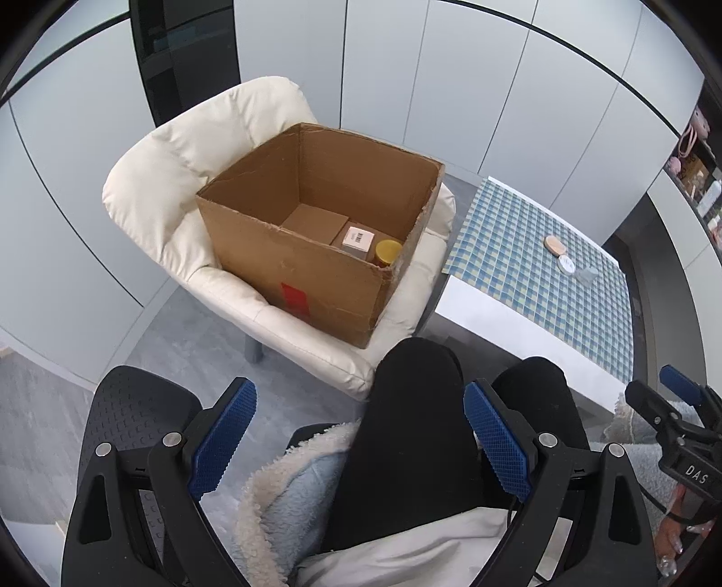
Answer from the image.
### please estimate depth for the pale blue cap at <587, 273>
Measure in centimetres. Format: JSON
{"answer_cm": 52.0}

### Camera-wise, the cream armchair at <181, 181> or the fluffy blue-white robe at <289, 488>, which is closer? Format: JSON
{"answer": "fluffy blue-white robe"}

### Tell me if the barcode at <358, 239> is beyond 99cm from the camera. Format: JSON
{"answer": false}

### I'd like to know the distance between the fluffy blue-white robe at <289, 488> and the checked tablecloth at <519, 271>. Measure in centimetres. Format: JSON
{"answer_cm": 58.6}

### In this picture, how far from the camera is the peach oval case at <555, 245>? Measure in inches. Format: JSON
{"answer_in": 22.8}

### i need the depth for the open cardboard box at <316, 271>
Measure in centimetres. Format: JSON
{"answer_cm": 33.6}

